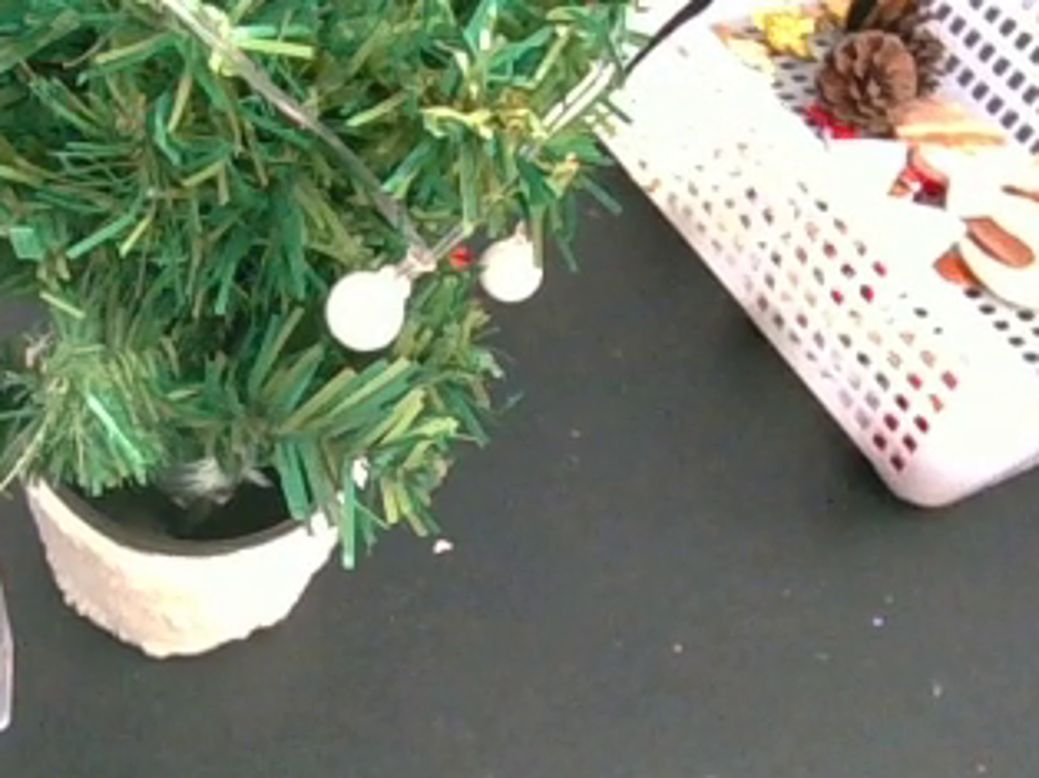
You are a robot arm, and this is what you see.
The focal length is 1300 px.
- relative to the pine cone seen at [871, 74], is the white ball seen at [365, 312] left or right in the picture?
- Left.
- Does the width of the pine cone exceed 7 centimetres? Write 1 for yes and 0 for no.
- 0
- The pine cone stays where it is. Does the white ball need to move up or down in the image to get there?
- Up.
- Is the white ball closer to the camera or farther from it than the pine cone?
- Closer.
